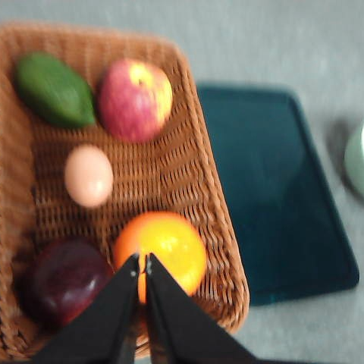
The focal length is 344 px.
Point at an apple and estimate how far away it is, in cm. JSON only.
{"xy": [136, 99], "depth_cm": 30.6}
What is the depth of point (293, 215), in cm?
40.6
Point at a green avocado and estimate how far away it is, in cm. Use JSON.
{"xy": [54, 90], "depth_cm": 30.5}
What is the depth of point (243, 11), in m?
0.52
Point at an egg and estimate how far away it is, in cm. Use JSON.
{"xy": [88, 175], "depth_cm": 29.7}
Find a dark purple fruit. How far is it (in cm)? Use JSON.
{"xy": [64, 279], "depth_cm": 24.0}
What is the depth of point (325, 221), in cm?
41.6
